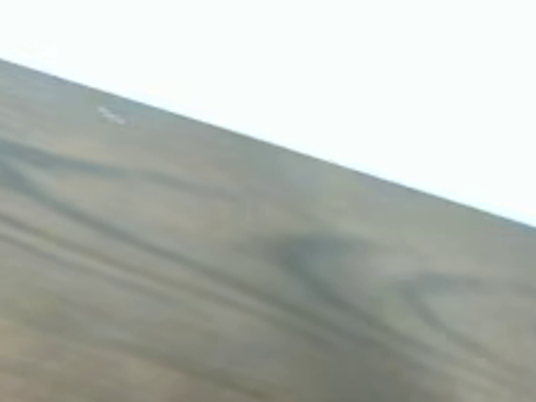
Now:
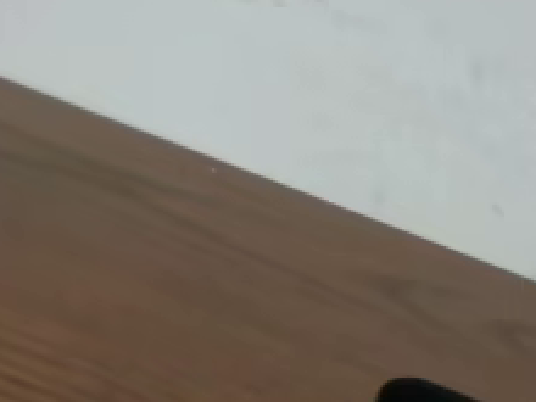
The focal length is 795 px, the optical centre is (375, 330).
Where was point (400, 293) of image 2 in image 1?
[300, 263]
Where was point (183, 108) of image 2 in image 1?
[62, 45]
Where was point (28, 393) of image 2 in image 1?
out of view
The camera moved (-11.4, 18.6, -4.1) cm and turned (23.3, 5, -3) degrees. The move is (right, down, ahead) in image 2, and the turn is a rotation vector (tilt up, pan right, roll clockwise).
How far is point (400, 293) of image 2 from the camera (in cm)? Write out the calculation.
Same point in image 1: (300, 263)
Lens distortion: small
With the camera's turn undone = (300, 263) rotated by (-23.3, -5, 3) degrees = (218, 591)
Shift in y = 591 − 293 = 298 px
Pixels from centre = 591 − 330 = 261 px
Depth = (focal length × move down − pixels from centre × move ahead) / shift = (795 × 18.6 − 261 × (-4.1)) / 298 = (14787 − (-1070.1)) / 298 = 15857.1 / 298 = 53.2 cm
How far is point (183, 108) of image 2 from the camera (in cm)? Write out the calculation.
Same point in image 1: (62, 45)
Lens distortion: small
With the camera's turn undone = (62, 45) rotated by (-23.3, -5, 3) degrees = (8, 359)
Shift in y = 359 − 108 = 251 px
Pixels from centre = 359 − 330 = 29 px
Depth = (focal length × move down − pixels from centre × move ahead) / shift = (795 × 18.6 − 29 × (-4.1)) / 251 = (14787 − (-118.9)) / 251 = 14905.9 / 251 = 59.4 cm
